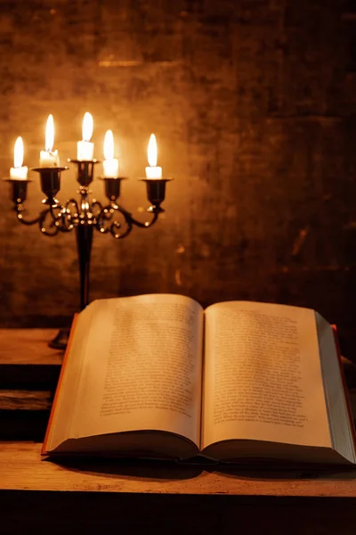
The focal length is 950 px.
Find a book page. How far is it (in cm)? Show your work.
Pixel: (141, 367)
Opposite edges: (115, 432), (172, 296)
Size in the image = √((172 - 115)² + (432 - 296)²) = 147 px
Actual size ≈ 20.3 cm
Depth = focal length · actual size / size in the image = 950 · 20.3 / 147 = 131.2 cm
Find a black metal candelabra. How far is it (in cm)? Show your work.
Pixel: (84, 217)
Opposite edges: (44, 234), (169, 179)
Size in the image = √((169 - 44)² + (234 - 179)²) = 137 px
Actual size ≈ 21.8 cm
Depth = focal length · actual size / size in the image = 950 · 21.8 / 137 = 151.2 cm
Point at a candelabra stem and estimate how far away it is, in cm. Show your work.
Pixel: (84, 260)
Opposite edges: (83, 309), (84, 225)
Size in the image = √((84 - 83)² + (309 - 225)²) = 84 px
Actual size ≈ 13.6 cm
Depth = focal length · actual size / size in the image = 950 · 13.6 / 84 = 153.8 cm
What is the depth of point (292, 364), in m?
1.331
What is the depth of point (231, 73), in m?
1.628
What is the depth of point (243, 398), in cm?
127.8
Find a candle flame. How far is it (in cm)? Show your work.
Pixel: (49, 134)
Opposite edges: (48, 152), (51, 114)
Size in the image = √((51 - 48)² + (152 - 114)²) = 38 px
Actual size ≈ 5.8 cm
Depth = focal length · actual size / size in the image = 950 · 5.8 / 38 = 145.0 cm
